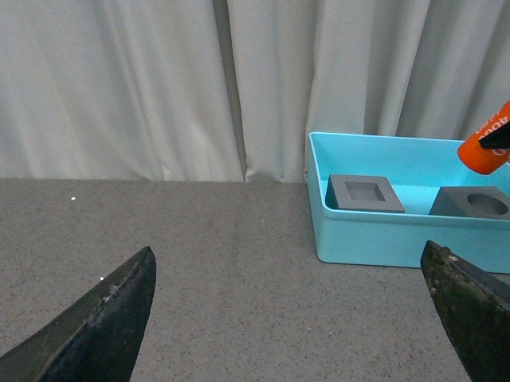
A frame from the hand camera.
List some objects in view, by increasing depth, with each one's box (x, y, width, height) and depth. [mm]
light blue box: [308, 133, 202, 141], 395 mm
gray block with square hole: [430, 186, 80, 34], 468 mm
gray block with square hole: [326, 174, 79, 39], 480 mm

